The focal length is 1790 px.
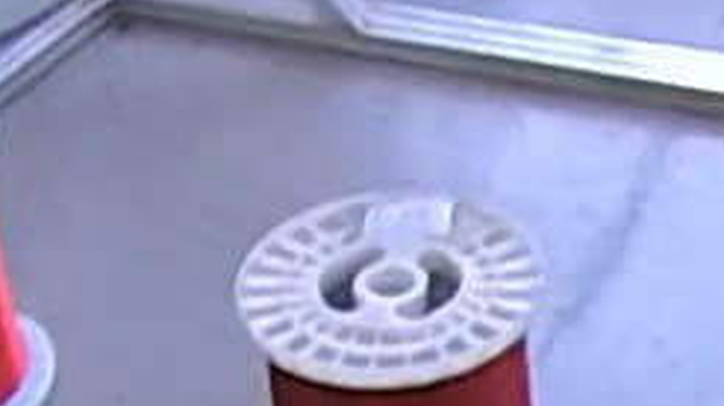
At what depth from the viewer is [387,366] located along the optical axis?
108.1cm

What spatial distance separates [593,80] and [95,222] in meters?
0.520

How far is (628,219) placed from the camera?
5.189 feet

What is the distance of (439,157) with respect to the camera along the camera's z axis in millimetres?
1705

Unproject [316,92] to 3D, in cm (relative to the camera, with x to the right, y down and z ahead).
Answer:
(-4.6, -11.2, 181.8)

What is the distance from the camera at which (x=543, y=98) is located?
1.788 metres

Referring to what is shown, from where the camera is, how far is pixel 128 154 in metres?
1.753

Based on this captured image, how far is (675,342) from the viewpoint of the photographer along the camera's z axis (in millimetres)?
1425

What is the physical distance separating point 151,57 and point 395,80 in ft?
0.864

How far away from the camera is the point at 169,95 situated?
182.8cm

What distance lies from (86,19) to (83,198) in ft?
0.999

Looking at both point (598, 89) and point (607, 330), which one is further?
point (598, 89)

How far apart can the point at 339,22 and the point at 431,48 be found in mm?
99

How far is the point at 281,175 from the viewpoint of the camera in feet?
5.586

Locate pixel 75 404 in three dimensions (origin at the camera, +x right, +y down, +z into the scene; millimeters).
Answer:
(-230, 162, 1424)

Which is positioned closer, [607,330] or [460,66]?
[607,330]

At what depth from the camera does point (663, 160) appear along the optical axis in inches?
65.55

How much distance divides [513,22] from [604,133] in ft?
0.726

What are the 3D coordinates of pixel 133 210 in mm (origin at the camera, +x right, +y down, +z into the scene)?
(-216, 7, 1687)

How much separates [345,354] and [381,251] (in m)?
0.099
